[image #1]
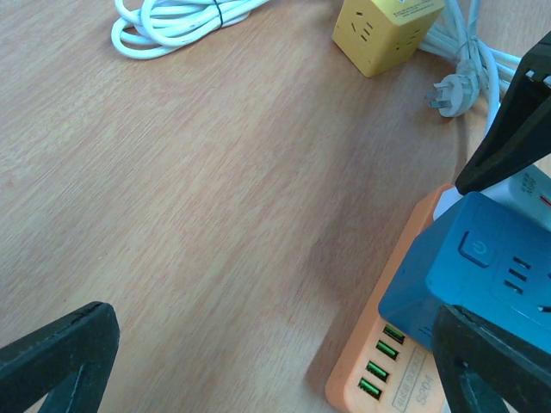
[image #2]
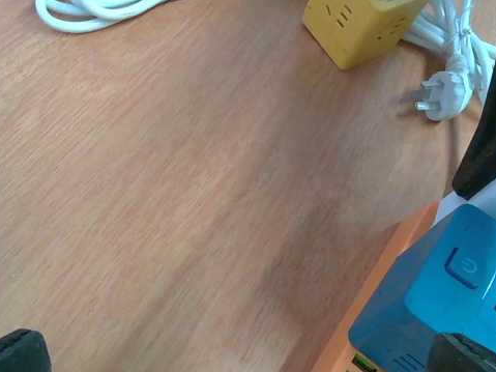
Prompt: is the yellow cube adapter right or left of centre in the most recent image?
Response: right

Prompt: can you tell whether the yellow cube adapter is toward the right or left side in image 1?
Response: right

